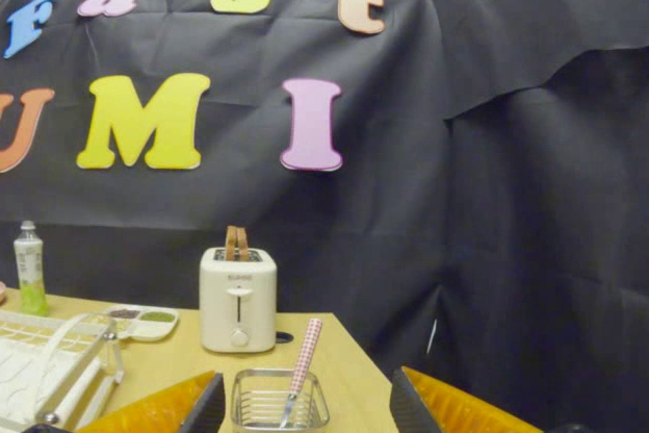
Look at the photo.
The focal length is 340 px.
Q: Let's figure out how wide the white toaster is. Tell me briefly.
A: Best guess: 0.120 m.
